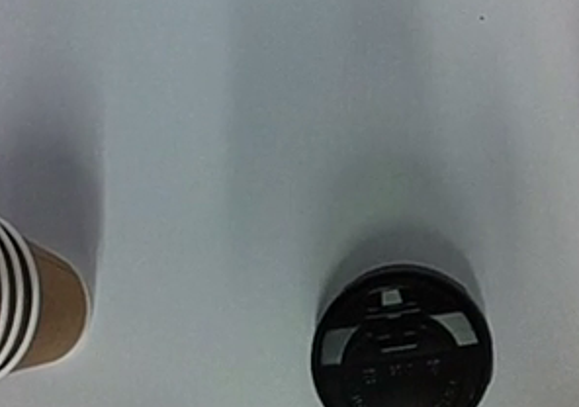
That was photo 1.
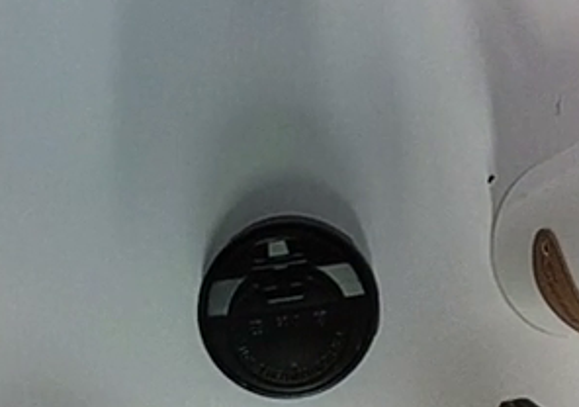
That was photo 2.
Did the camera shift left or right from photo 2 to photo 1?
left

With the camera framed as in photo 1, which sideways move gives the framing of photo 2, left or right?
right

